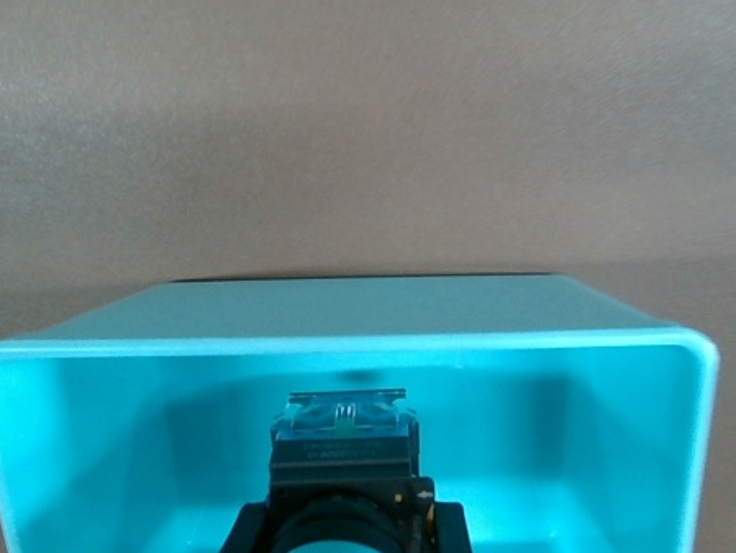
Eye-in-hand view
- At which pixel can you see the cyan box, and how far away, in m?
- (341, 347), 0.122 m
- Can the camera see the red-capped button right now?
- no
